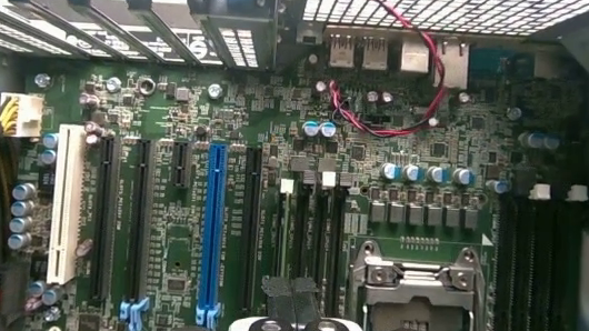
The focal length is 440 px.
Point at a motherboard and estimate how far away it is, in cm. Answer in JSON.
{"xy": [206, 184], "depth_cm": 24.9}
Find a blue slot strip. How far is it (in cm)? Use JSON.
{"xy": [208, 310], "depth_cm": 23.7}
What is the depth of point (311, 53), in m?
0.247
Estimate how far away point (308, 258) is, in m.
0.246
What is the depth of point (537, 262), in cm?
24.3
